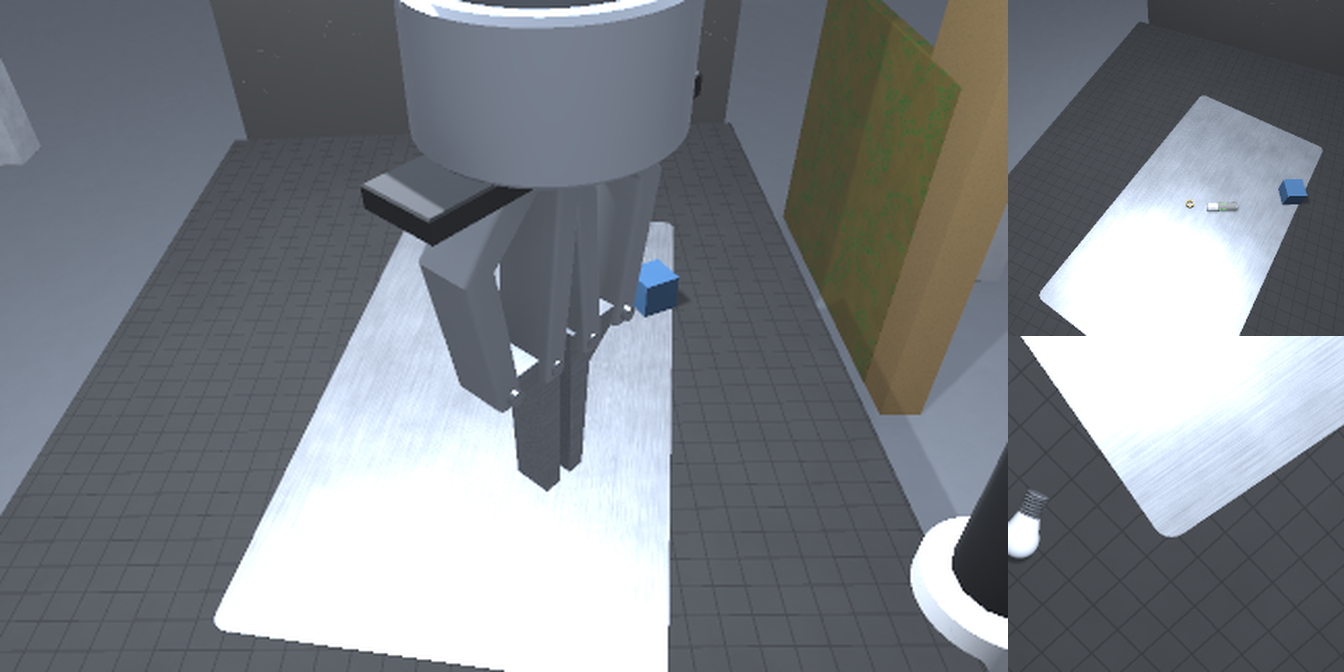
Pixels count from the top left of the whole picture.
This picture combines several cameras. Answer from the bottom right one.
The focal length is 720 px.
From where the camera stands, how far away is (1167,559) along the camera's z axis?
0.392 meters

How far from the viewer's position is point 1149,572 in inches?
15.41

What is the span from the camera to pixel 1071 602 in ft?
1.263

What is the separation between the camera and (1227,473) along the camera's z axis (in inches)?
15.35

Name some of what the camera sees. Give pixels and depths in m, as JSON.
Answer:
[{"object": "bulb", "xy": [1023, 527], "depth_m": 0.353}]

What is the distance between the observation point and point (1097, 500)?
37.7 cm
